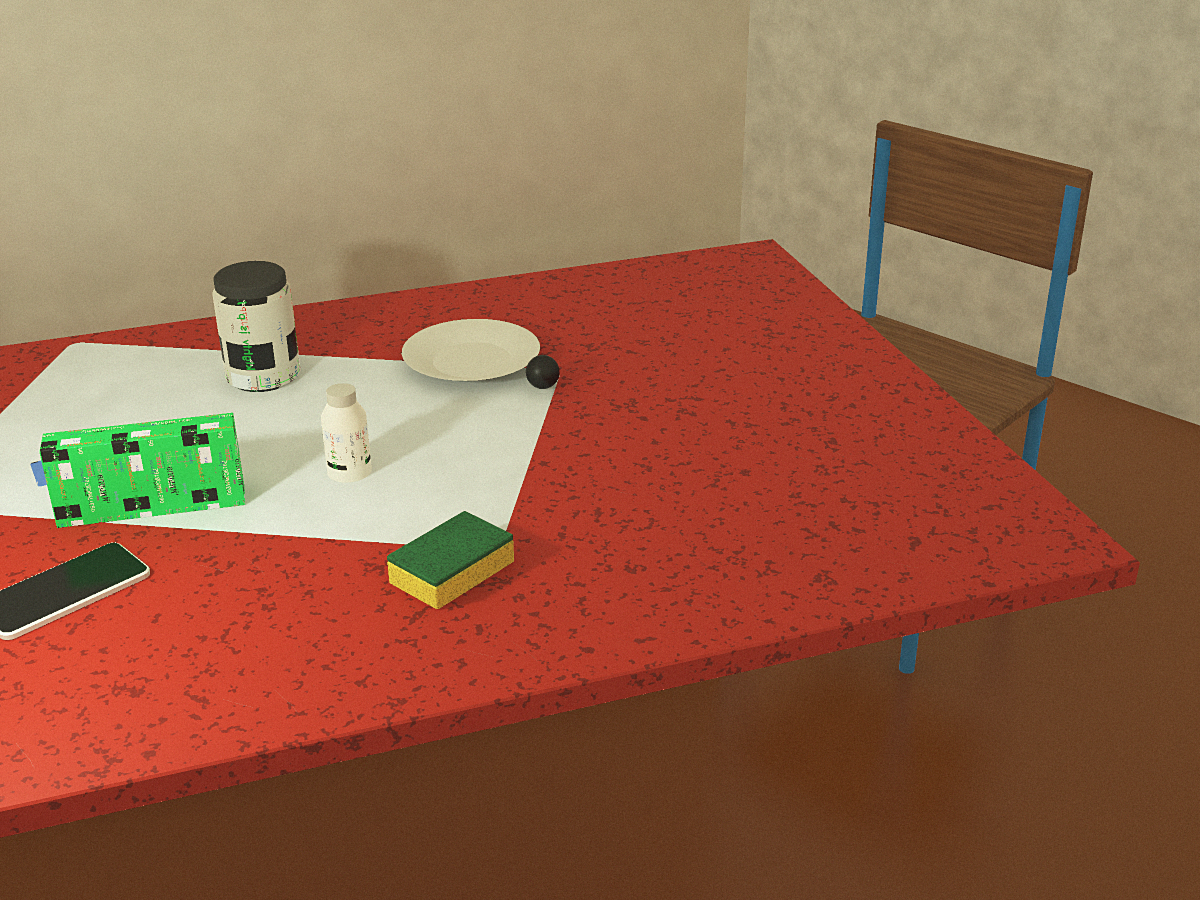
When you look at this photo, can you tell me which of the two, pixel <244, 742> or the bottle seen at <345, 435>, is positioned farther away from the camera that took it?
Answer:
bottle seen at <345, 435>
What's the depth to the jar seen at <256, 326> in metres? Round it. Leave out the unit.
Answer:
1.7
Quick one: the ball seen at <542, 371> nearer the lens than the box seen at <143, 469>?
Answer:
no
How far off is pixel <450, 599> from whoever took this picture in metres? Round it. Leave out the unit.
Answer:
1.4
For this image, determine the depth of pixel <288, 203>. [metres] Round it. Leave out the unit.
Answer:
2.0
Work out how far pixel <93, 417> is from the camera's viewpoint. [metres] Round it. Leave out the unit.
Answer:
1.7
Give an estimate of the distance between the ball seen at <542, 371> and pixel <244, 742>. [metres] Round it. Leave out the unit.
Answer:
0.6
